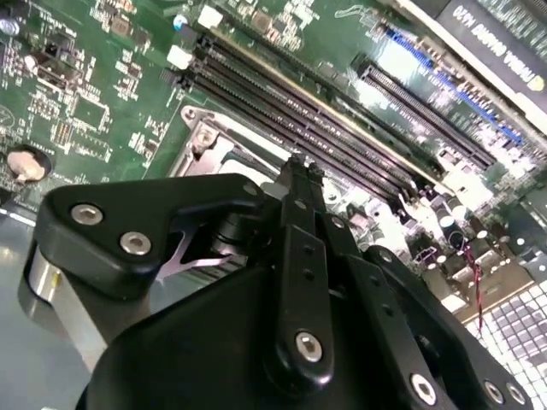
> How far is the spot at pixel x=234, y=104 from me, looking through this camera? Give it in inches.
About 6.6 in.
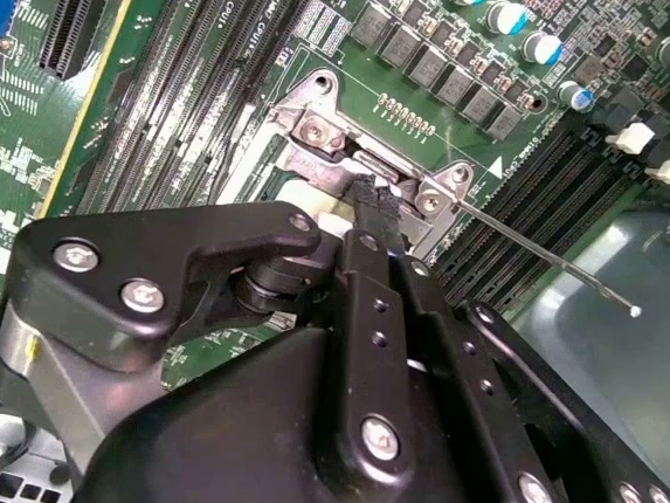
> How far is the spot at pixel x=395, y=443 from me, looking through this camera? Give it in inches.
About 2.5 in.
